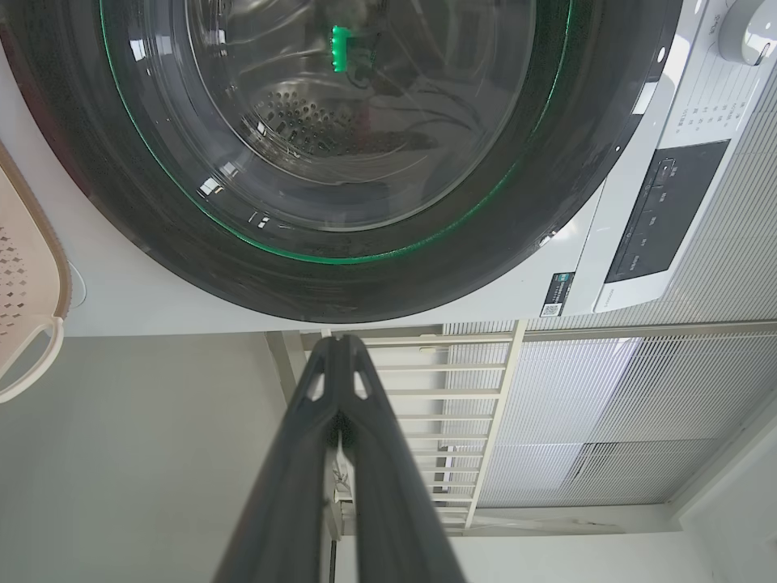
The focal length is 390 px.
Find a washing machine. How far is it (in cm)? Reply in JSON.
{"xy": [354, 163], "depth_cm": 41.4}
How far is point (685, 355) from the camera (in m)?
1.726
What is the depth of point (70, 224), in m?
0.443
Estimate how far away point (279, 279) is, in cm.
43.0
